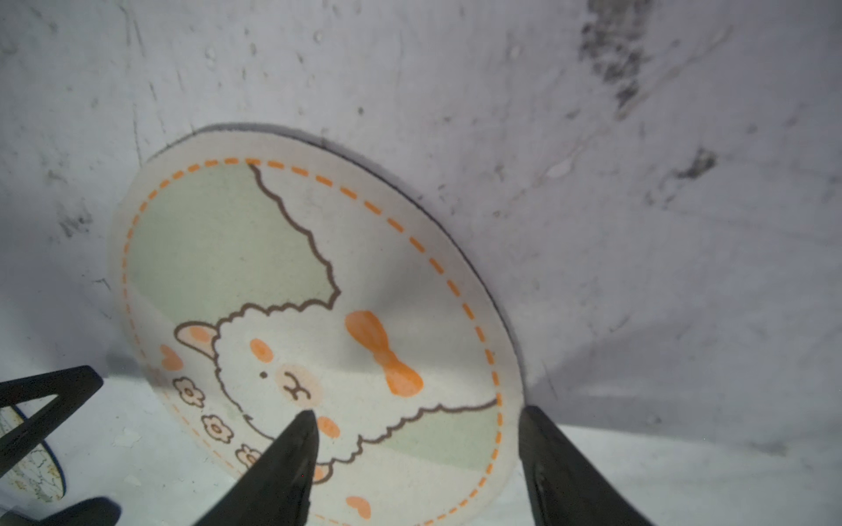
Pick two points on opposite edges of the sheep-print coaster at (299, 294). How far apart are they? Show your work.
Real size ≈ 17.7 cm
Edge pixels: (147, 164), (487, 503)
Apparent size = √((487 − 147)² + (503 − 164)²) = 480 px
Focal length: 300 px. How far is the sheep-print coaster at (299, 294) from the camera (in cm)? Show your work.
Depth = focal length × real size / apparent size = 300 × 17.7 / 480 = 11.1 cm
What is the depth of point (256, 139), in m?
0.09
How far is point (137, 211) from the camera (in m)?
0.12
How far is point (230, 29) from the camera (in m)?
0.08
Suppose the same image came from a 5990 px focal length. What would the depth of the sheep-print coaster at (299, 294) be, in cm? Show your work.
Depth = focal length × real size / apparent size = 5990 × 17.7 / 480 = 220.9 cm
